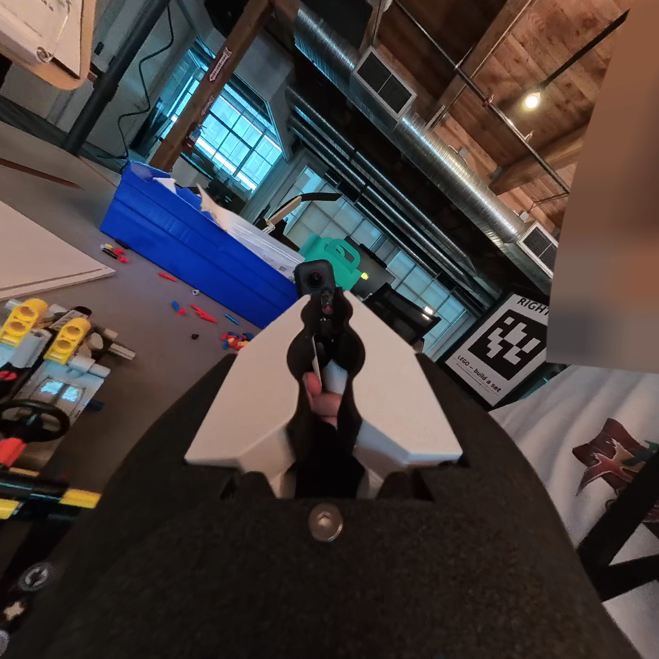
depth of the spot at pixel x=378, y=96
approximately 2.93 m
What's the distance to the spot at pixel x=237, y=298 from the camera position?
approximately 0.45 m
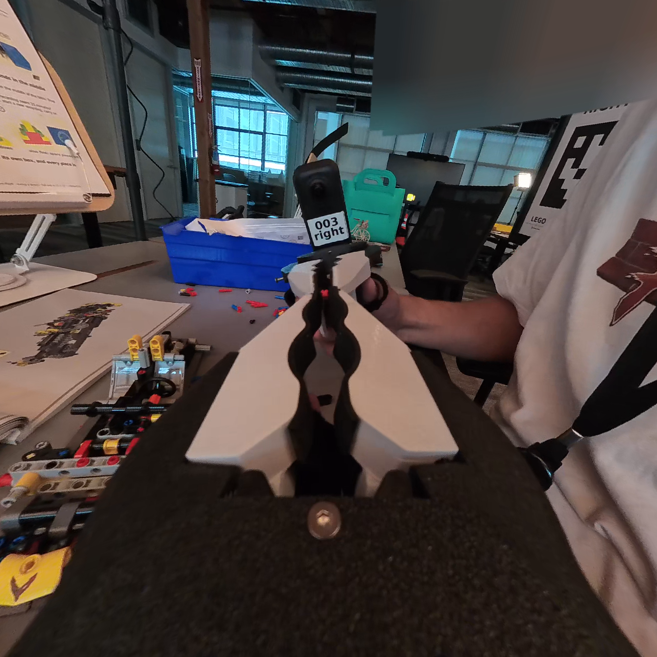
depth of the spot at pixel x=96, y=38
approximately 3.50 m
What's the distance to the spot at pixel x=477, y=383 from the camera position?
approximately 1.68 m
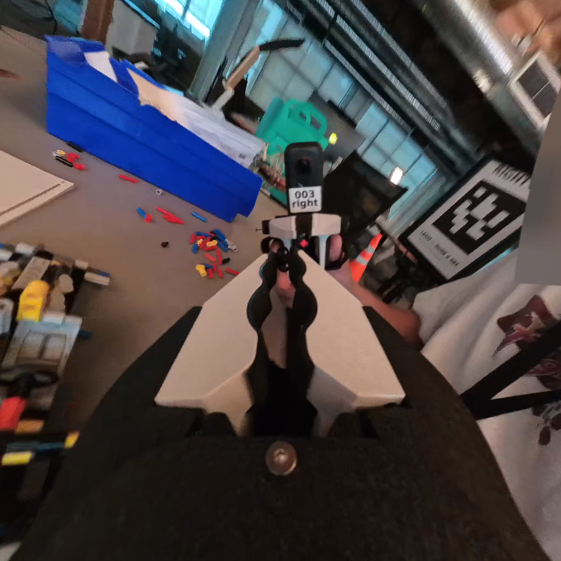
depth of the spot at pixel x=15, y=90
approximately 0.36 m
What's the distance to the spot at pixel x=226, y=217 from the camera position?
approximately 0.46 m
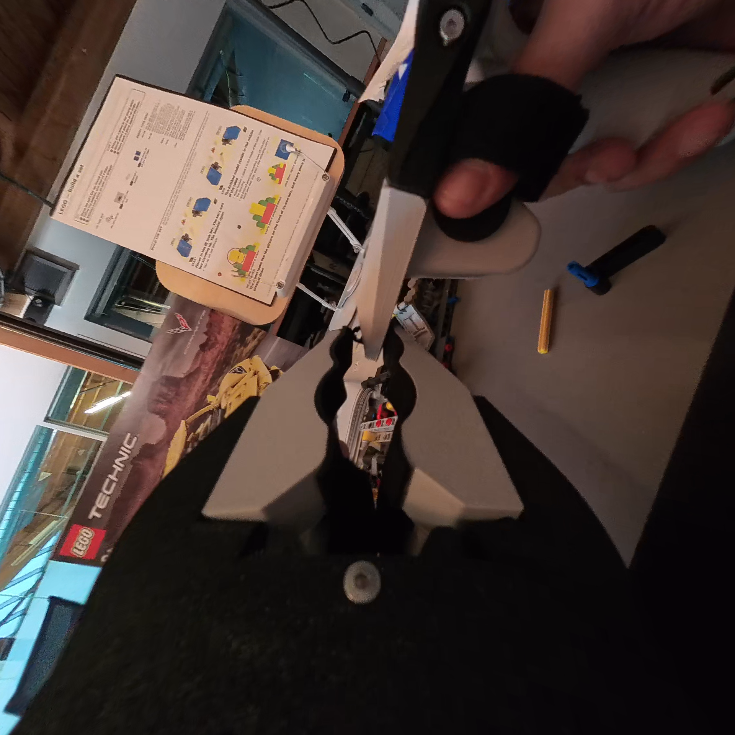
depth of the spot at pixel x=464, y=81
approximately 0.08 m
What's the distance to the spot at pixel x=93, y=399 from the camera position?
approximately 3.71 m
